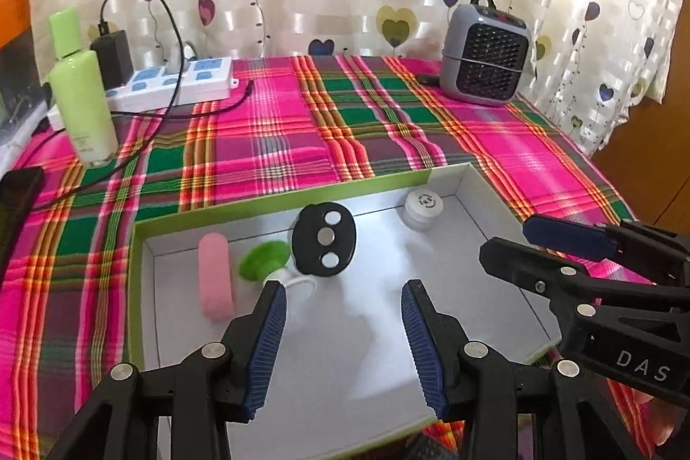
1. If the green bottle at pixel (102, 138) were moved to the other side of the pink block at pixel (214, 260), which way would it travel in the picture, left or right?
right
2. Sweeping the pink block at pixel (214, 260) closer to the green bottle at pixel (102, 138): fingers go on which side of the pink block at pixel (214, 260), left or right, in the camera view?
right
